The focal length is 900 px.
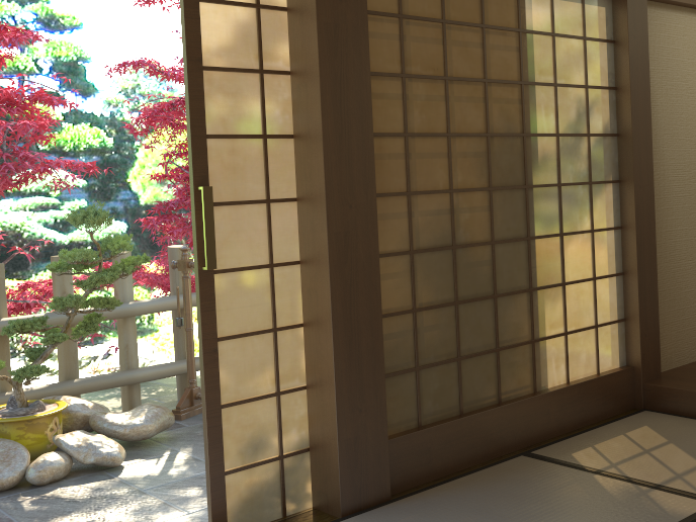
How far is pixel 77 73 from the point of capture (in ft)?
30.3

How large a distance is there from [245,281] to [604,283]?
2135 millimetres

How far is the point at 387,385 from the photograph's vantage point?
3.76 metres

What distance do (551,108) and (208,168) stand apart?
1.89 m

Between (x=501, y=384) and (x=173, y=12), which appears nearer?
(x=501, y=384)

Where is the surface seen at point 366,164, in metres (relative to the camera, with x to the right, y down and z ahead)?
(0.07, -0.38, 3.53)

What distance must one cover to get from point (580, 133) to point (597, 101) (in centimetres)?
23

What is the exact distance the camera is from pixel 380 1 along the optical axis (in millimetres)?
3663

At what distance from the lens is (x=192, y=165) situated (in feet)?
10.7

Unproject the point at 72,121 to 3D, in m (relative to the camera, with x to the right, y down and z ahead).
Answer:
(-2.78, -1.41, 9.23)

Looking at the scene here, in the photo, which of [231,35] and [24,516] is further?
[24,516]

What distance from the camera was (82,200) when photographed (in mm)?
9326

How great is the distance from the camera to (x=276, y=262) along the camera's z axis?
3.53 metres

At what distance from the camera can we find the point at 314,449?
142 inches

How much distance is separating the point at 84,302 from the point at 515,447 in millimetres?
2466

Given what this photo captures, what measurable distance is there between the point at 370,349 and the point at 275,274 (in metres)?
0.48

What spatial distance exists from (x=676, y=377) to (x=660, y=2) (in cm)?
210

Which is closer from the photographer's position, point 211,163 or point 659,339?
point 211,163

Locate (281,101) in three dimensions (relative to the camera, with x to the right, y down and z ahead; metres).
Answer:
(-0.26, -0.62, 3.51)

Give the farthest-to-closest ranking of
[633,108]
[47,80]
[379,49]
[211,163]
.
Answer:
[47,80] > [633,108] > [379,49] > [211,163]

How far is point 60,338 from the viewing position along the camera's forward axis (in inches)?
192

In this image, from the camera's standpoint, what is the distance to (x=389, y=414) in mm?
3771

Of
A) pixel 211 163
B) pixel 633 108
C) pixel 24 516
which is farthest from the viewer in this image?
pixel 633 108
